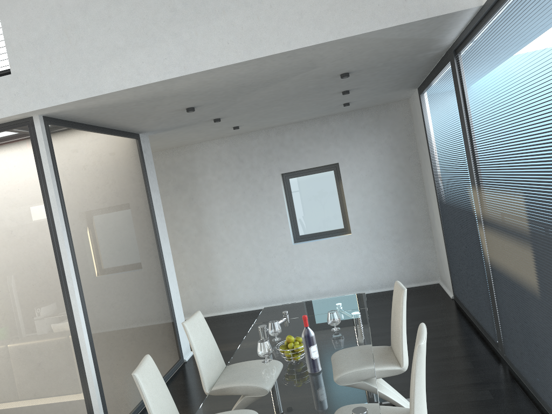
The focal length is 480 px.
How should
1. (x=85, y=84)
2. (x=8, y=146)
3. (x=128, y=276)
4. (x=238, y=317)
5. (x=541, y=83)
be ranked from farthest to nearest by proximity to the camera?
(x=238, y=317), (x=128, y=276), (x=8, y=146), (x=85, y=84), (x=541, y=83)

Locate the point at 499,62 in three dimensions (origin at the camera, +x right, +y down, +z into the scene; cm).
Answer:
(140, -90, 299)

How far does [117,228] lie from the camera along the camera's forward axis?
461 centimetres

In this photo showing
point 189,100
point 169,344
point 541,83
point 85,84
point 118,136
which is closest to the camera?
point 541,83

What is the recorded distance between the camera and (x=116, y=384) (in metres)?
4.12

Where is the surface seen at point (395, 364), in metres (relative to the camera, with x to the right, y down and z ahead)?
(0.82, 1.08, 3.27)

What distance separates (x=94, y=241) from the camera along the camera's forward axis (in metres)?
4.18

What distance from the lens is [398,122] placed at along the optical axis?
6917mm

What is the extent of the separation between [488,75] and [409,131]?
3.69 metres

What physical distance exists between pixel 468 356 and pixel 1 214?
13.6ft

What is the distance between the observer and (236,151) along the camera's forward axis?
288 inches

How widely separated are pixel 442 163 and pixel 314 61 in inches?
89.9

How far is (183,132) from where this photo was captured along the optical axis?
19.7 ft

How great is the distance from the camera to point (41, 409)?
12.8 ft

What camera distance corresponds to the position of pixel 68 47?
3.48 m

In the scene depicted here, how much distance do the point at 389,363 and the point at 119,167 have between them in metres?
3.22

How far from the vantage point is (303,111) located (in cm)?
616

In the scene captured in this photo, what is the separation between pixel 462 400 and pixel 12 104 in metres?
4.01

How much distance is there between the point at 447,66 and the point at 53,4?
324 centimetres

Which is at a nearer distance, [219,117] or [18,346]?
[18,346]

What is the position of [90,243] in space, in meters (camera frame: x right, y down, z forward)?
(-1.60, 0.32, 4.12)

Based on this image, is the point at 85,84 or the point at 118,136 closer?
the point at 85,84

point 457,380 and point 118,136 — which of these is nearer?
point 457,380
